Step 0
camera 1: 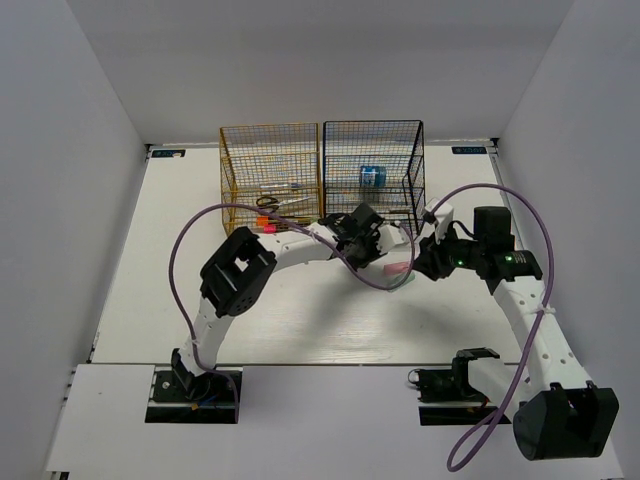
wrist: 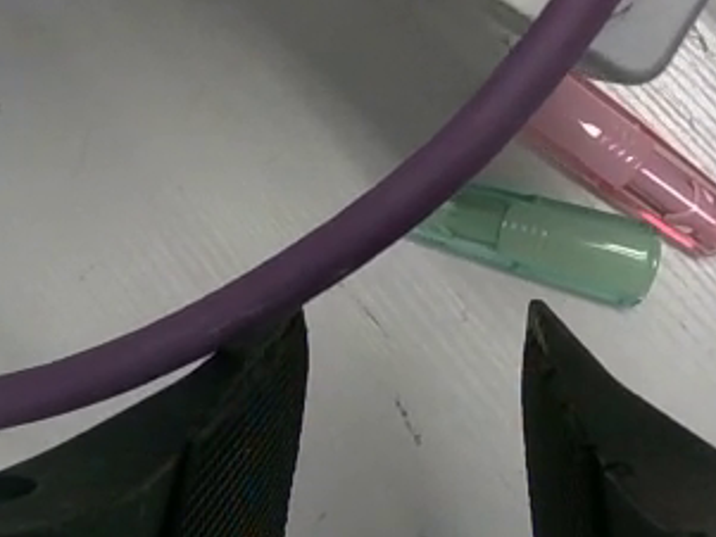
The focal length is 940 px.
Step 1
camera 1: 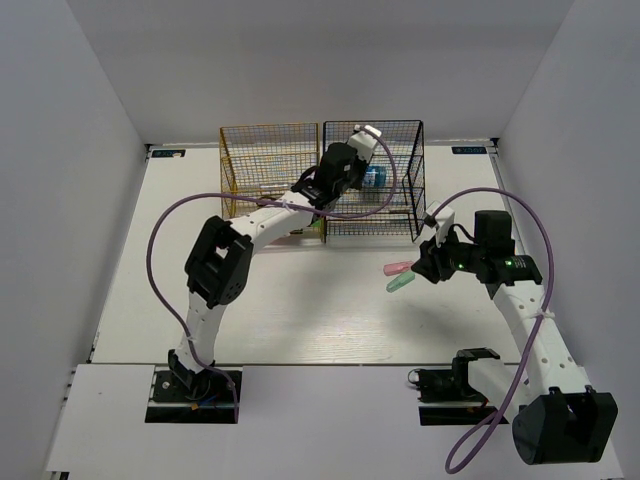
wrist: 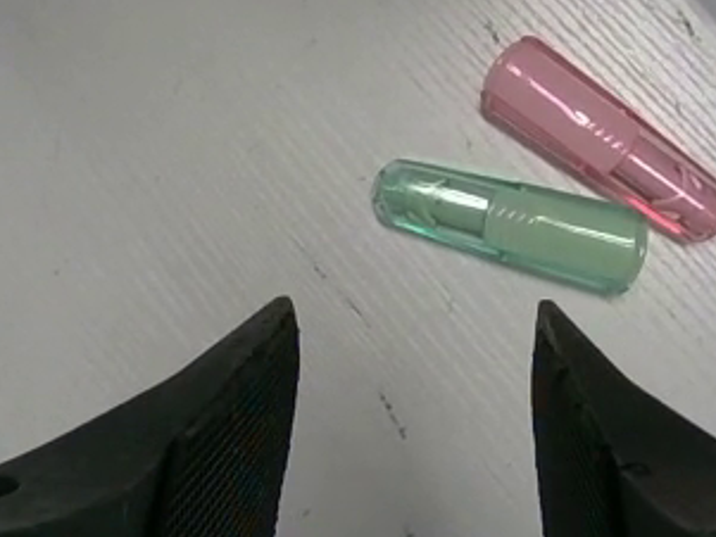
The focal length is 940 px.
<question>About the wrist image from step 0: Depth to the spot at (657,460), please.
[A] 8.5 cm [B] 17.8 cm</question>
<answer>A</answer>
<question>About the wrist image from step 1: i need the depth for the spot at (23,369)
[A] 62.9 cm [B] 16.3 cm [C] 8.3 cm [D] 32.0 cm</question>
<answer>D</answer>
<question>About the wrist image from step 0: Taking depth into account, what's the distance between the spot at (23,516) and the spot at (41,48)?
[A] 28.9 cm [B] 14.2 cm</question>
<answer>A</answer>
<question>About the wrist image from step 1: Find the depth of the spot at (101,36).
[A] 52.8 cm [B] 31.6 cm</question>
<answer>B</answer>
